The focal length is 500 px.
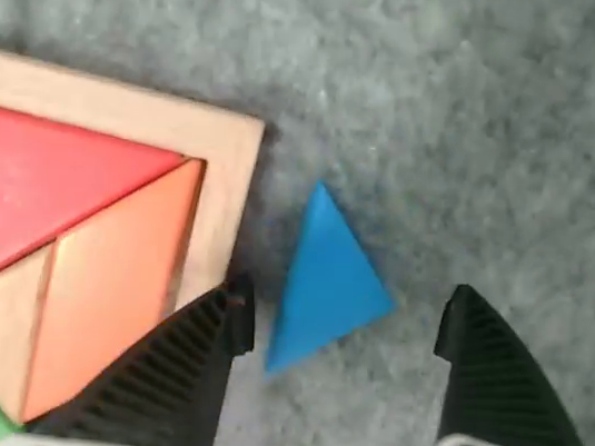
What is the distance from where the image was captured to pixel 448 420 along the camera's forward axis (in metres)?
0.083

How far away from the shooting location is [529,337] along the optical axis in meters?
0.130

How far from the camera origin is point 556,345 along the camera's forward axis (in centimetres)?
13.1

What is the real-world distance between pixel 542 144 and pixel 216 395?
0.091m

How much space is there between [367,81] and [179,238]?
0.053 m

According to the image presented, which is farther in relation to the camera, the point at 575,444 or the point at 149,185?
the point at 149,185

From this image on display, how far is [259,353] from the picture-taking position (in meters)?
0.128

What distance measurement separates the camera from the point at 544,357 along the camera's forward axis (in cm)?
13.2

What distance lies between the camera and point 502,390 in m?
0.090

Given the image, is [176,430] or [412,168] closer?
[176,430]

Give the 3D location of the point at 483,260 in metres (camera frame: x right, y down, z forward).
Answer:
(0.045, 0.009, 0.124)

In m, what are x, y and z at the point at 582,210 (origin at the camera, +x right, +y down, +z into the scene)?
(0.068, -0.003, 0.121)

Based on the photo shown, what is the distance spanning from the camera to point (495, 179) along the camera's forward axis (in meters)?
0.118

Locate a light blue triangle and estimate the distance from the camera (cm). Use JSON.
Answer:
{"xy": [325, 280], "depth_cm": 11.4}

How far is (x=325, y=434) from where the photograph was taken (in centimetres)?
13.6

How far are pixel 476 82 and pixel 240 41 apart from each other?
5.3cm

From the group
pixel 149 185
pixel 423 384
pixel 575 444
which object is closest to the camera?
pixel 575 444

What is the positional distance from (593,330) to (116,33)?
135mm
